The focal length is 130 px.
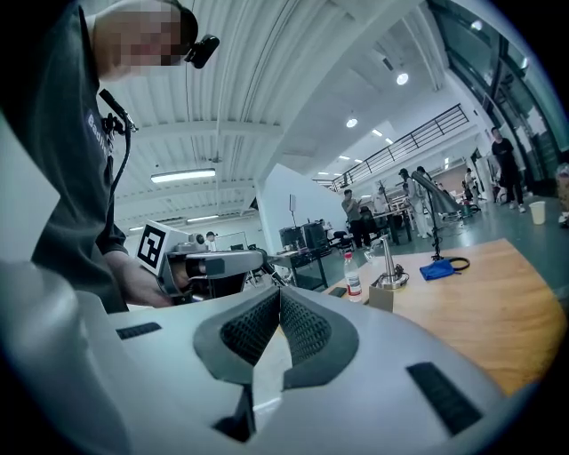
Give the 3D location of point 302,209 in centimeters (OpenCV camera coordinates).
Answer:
(54.9, -47.5, 404.1)

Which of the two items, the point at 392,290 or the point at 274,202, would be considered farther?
the point at 274,202

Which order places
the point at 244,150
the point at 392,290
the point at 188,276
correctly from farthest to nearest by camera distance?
the point at 244,150
the point at 392,290
the point at 188,276

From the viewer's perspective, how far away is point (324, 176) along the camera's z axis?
560.1 cm

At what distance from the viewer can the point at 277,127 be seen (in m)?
2.01

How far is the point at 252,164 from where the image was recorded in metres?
3.05

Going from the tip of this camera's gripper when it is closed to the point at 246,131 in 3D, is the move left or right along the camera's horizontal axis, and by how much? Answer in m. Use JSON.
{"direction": "left", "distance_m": 0.575}

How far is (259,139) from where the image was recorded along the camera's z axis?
2233 mm

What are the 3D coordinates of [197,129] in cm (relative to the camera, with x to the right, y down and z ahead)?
(-120.7, -133.2, 144.4)

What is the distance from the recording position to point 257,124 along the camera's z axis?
1852 mm

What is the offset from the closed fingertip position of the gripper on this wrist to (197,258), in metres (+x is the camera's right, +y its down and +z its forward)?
(-0.104, -0.010, 0.045)

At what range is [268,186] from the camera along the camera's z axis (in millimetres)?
3715

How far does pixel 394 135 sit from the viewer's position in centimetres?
395.1

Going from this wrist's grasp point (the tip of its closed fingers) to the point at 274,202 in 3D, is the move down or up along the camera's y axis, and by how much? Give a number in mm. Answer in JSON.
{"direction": "up", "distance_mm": 688}

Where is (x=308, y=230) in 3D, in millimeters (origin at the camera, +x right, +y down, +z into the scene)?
(677, 166, 3845)

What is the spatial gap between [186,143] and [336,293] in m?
2.83

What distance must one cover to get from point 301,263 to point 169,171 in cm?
319.1

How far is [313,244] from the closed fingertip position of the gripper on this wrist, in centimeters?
378.8

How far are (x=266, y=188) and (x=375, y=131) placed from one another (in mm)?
5014

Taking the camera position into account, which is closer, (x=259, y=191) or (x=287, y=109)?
(x=287, y=109)

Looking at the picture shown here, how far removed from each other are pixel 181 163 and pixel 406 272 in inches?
137.74

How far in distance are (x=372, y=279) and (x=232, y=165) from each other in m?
3.25

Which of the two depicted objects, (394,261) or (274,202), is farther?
(274,202)

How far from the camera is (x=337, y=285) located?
750mm

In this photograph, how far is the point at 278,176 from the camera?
3.91 metres

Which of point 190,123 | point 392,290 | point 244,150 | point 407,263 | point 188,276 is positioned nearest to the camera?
point 188,276

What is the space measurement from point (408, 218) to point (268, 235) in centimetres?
355.9
